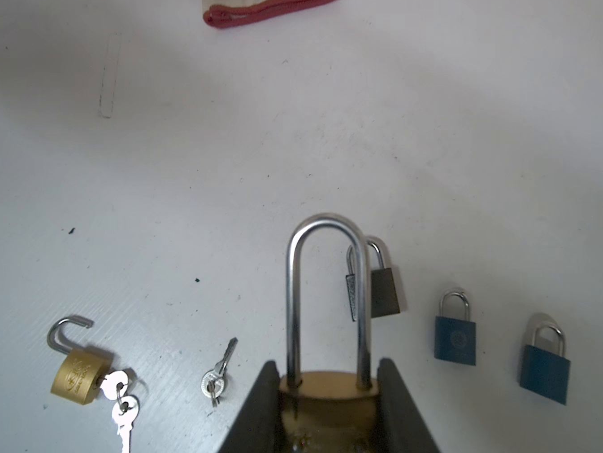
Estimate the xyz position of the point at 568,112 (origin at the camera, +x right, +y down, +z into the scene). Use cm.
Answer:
(22.2, -8.8, 22.4)

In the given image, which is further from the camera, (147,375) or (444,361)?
(147,375)

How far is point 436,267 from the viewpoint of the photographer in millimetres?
207

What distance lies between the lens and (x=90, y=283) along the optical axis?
9.23 inches

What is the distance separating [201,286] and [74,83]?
0.217 metres

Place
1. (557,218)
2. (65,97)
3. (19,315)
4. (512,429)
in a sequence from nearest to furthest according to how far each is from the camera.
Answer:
(512,429) → (557,218) → (19,315) → (65,97)

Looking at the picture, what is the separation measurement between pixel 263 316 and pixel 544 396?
7.08 inches

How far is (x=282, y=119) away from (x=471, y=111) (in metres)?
0.159

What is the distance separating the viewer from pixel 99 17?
0.303m

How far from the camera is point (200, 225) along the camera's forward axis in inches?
9.29

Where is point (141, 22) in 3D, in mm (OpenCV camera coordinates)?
(-153, -185, 296)

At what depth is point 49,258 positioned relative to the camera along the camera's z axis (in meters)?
0.243

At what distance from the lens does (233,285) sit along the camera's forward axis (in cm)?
22.1

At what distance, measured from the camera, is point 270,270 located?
22.1 centimetres

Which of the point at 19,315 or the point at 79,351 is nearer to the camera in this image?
the point at 79,351

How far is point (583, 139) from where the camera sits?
0.713 ft

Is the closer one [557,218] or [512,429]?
[512,429]

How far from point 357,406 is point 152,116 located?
0.269 meters

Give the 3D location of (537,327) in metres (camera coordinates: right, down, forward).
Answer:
(0.156, 0.062, 0.188)

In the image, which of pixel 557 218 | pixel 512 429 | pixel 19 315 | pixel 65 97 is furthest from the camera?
pixel 65 97

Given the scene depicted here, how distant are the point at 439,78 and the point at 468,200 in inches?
4.23

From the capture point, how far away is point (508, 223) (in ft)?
0.685

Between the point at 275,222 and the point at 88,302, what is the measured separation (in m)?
0.140
